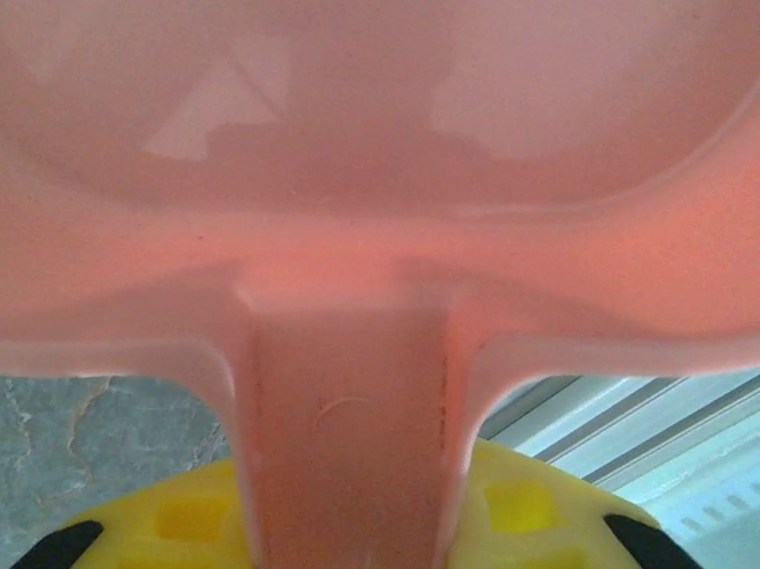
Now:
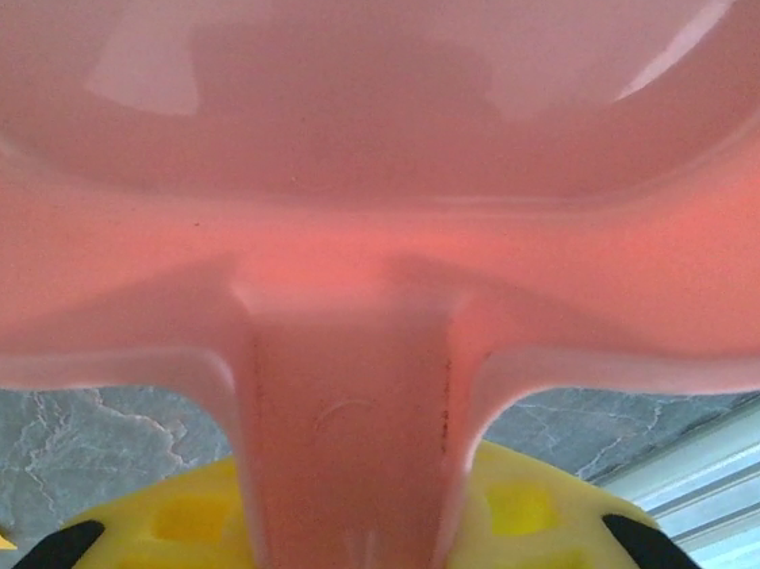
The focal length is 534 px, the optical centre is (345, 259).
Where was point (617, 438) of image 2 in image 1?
hidden
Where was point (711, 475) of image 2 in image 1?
hidden
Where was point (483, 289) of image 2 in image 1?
moved
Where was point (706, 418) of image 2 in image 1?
hidden
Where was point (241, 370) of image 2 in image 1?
moved
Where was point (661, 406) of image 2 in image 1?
hidden
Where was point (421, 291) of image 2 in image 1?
moved
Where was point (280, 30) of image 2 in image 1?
out of view
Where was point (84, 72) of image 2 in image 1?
out of view
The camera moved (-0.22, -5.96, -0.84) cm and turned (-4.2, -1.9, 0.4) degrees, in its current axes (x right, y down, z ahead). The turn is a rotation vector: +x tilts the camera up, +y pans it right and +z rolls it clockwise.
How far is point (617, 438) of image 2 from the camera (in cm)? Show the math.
Same point in image 1: hidden, so can't triangulate
Depth by eye ≈ 15.6 cm
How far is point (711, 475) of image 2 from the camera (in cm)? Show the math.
Same point in image 1: hidden, so can't triangulate
Depth by eye ≈ 17.5 cm
